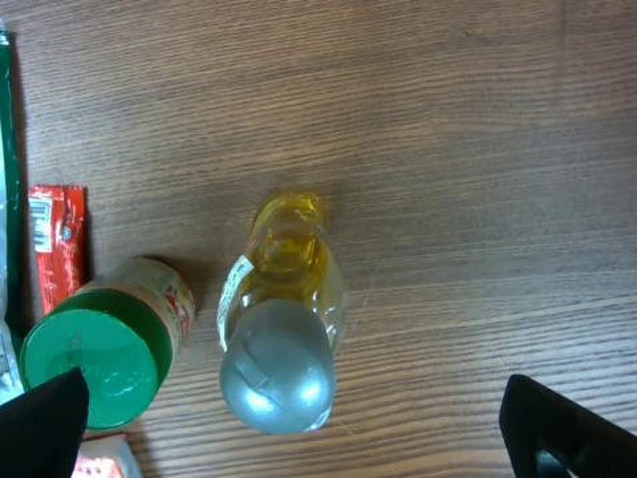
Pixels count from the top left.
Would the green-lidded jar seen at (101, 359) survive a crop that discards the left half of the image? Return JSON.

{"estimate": "no"}

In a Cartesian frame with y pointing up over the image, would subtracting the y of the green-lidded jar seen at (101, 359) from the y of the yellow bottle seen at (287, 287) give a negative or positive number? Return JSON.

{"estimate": "positive"}

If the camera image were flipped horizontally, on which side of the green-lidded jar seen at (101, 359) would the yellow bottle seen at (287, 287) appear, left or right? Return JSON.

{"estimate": "left"}

